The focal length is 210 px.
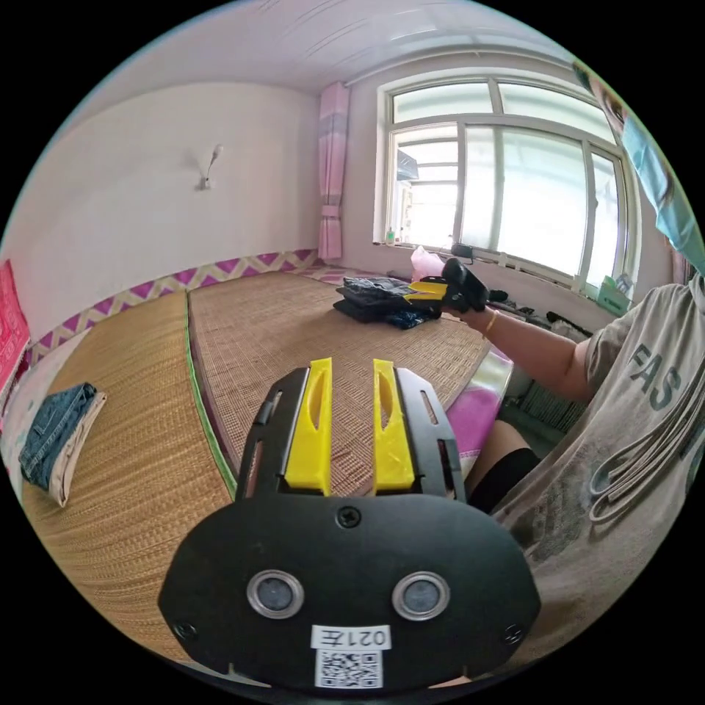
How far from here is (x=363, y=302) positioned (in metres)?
1.39

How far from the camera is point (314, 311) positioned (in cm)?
151.5

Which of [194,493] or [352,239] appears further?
[352,239]

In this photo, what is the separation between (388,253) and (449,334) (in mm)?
2057

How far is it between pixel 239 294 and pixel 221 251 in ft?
4.14

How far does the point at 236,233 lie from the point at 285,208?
0.88m

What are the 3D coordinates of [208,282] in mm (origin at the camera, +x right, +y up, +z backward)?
(-2152, 1130, -2509)

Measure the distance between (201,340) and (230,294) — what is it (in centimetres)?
115.5

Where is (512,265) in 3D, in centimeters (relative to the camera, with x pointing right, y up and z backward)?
(180.3, 106.5, -181.5)

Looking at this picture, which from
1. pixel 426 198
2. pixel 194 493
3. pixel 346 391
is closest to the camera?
pixel 194 493

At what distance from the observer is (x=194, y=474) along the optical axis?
0.41 m

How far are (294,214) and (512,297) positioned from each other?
11.154ft

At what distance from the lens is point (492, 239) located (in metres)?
1.89

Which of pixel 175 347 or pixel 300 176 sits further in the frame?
pixel 300 176

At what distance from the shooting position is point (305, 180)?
2.61m

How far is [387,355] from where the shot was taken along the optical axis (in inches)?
38.86

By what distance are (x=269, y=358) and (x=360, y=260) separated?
8.949ft

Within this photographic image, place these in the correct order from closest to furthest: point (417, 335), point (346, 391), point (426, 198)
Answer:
point (346, 391) < point (417, 335) < point (426, 198)

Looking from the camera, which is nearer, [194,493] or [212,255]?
[194,493]

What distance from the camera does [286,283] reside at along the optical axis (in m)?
2.31

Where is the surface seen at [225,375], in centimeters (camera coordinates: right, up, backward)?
(-55.9, -7.2, -80.4)

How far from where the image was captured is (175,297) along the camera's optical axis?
1.96m

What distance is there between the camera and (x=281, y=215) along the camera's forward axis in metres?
2.74
